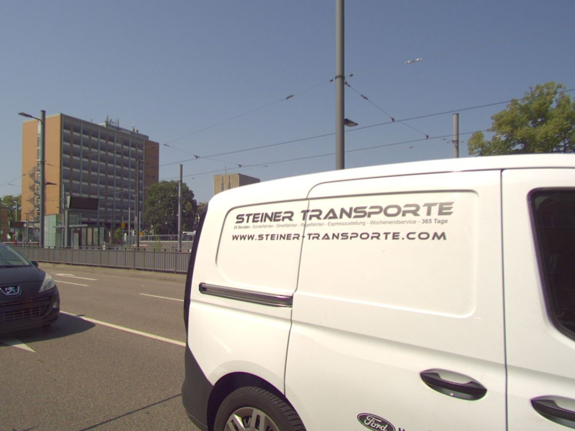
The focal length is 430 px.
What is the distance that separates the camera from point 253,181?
8.31ft

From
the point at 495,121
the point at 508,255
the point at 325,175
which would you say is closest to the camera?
the point at 508,255

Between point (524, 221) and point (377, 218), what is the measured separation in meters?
0.58

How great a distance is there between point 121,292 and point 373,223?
37.4 ft

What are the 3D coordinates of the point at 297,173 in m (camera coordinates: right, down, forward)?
(0.05, -0.23, 2.45)

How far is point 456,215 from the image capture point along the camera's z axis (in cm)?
173

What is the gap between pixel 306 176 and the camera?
232cm

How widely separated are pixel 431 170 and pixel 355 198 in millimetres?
360

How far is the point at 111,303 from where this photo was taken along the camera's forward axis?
31.1ft

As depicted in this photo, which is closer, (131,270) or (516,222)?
(516,222)

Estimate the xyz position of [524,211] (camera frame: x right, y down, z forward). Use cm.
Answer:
(84, -1, 162)

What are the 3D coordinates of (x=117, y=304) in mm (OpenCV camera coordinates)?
(-3873, 1962, 9486)

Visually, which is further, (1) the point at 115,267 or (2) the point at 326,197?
(1) the point at 115,267

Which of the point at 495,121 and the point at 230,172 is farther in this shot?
the point at 230,172

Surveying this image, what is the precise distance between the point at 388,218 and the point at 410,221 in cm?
10

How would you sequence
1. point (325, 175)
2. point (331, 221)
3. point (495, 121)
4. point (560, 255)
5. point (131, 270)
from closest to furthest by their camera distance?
point (560, 255) < point (495, 121) < point (331, 221) < point (325, 175) < point (131, 270)

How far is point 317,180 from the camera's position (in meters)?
2.25

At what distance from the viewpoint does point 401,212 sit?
193 cm

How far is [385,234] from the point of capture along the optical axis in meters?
1.94

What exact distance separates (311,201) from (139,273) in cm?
1653

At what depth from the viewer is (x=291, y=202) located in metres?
2.31

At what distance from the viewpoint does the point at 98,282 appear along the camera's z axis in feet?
49.0

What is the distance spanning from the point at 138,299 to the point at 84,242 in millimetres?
35352
